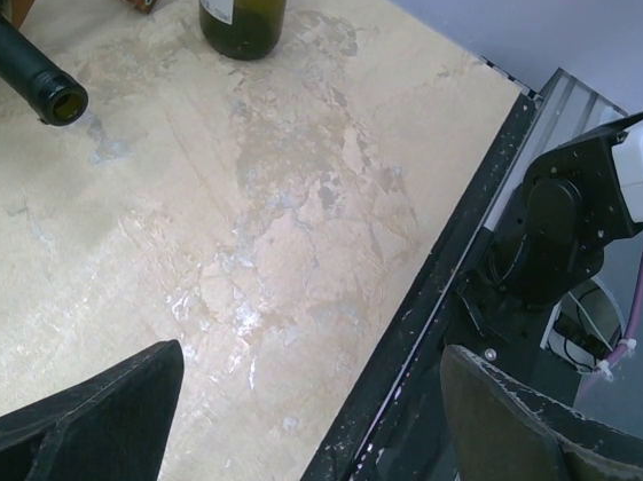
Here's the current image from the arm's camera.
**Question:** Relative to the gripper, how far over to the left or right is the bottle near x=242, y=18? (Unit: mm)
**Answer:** From here, 70 mm left.

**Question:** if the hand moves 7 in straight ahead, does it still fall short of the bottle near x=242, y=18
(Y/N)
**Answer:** Y

